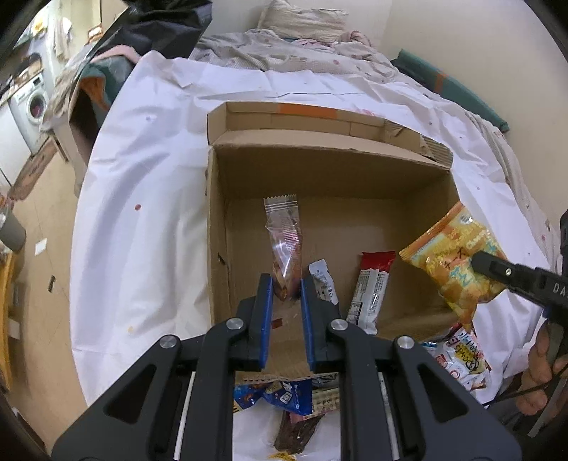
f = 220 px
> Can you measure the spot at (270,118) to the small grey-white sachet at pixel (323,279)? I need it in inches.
9.9
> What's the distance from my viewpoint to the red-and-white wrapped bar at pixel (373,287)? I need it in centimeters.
22.6
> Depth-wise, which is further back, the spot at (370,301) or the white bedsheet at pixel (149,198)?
white bedsheet at pixel (149,198)
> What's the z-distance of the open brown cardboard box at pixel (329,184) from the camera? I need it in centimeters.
24.7
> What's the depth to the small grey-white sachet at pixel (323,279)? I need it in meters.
0.234
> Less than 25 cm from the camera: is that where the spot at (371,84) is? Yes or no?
No
